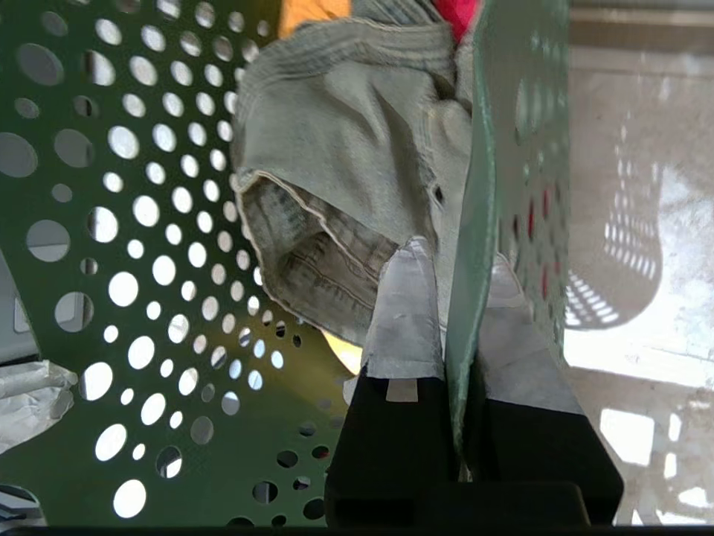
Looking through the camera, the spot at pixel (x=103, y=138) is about 9 inches away.
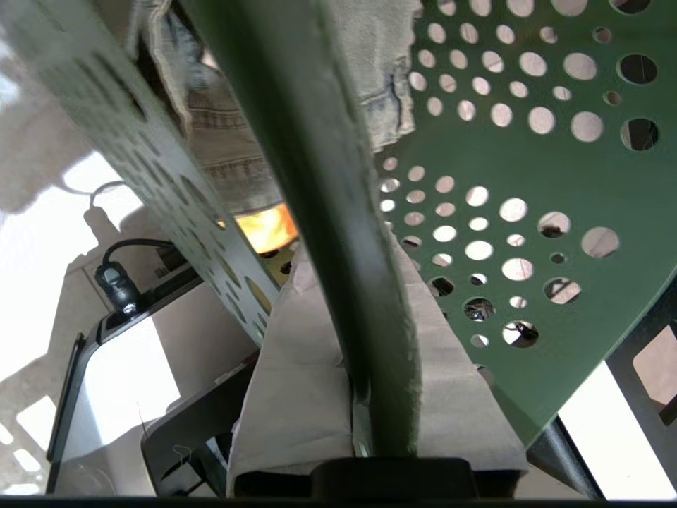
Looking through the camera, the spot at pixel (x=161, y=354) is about 16 inches away.
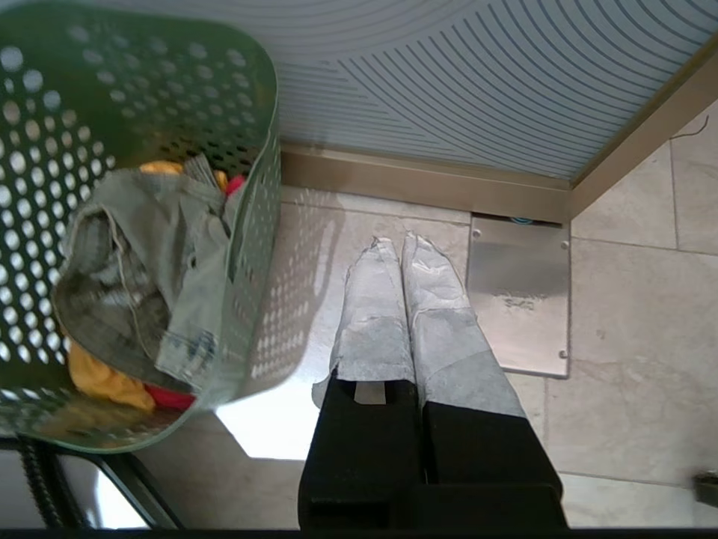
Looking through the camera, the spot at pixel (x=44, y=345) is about 23 inches away.
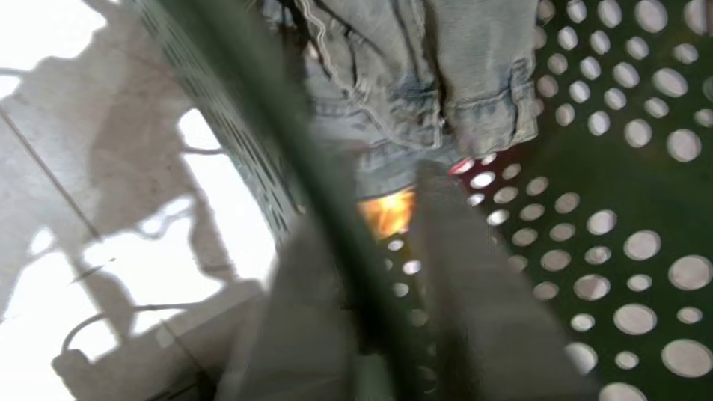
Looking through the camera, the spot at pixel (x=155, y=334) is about 18 inches away.
